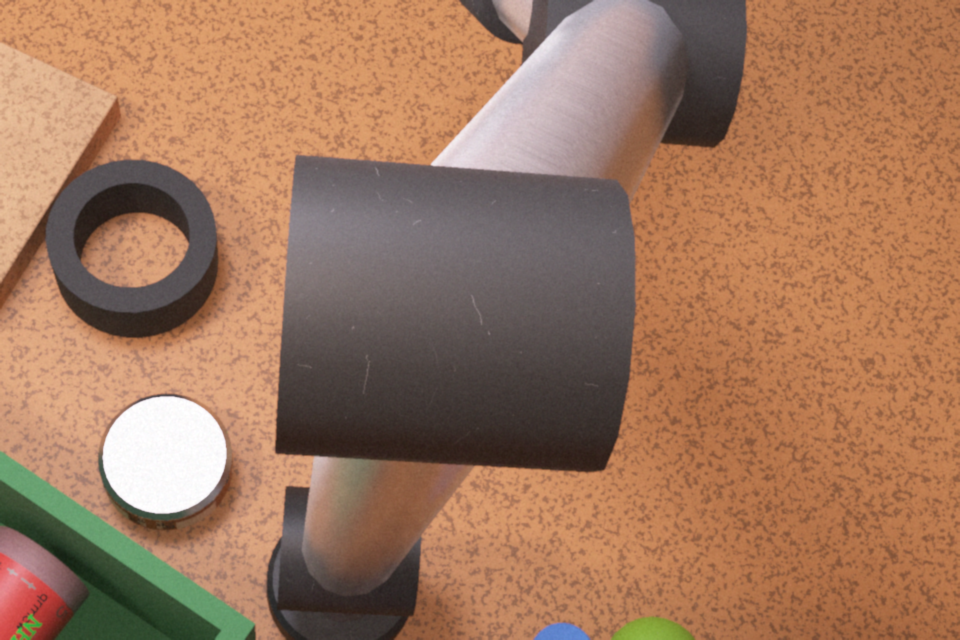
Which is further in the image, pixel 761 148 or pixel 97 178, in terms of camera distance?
pixel 761 148

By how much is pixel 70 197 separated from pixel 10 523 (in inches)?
8.66

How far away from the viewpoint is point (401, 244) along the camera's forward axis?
363mm

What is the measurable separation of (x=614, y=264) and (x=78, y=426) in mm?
764

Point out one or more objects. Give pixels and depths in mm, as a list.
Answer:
- can [165, 461]: 1030 mm

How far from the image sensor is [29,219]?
3.551ft

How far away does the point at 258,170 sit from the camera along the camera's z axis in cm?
115.1

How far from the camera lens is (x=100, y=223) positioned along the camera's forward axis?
1.12 m

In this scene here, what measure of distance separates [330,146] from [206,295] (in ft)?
0.49

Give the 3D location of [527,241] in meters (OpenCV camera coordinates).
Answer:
(0.011, -0.018, 0.367)

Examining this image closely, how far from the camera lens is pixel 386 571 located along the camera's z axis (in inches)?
31.83

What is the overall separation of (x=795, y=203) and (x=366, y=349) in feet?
2.89

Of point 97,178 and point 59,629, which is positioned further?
point 97,178

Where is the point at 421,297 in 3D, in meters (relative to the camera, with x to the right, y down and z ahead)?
(-0.013, -0.005, 0.360)

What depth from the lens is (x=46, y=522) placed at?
91.1 cm

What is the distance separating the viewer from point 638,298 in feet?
3.78

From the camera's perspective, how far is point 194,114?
1.16 metres
